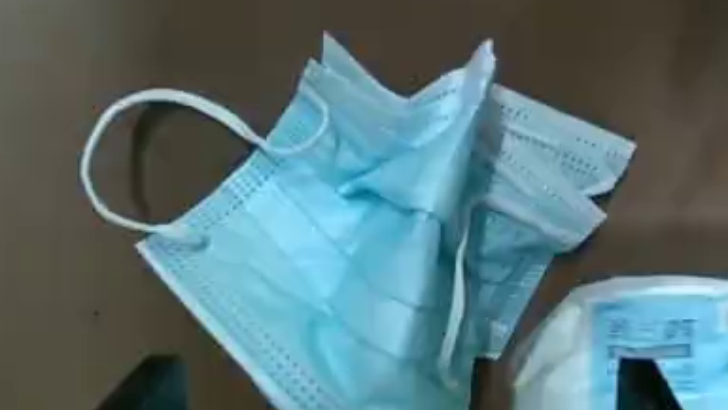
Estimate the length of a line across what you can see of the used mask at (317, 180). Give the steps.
Real size ~ 12.2 cm
Edge pixels: (199, 95), (516, 323)
Size in pixels = sqrt((516 - 199)**2 + (323 - 95)**2) = 390 px
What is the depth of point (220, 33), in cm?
20.3
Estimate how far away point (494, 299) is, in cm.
23.2
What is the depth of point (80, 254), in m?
0.218
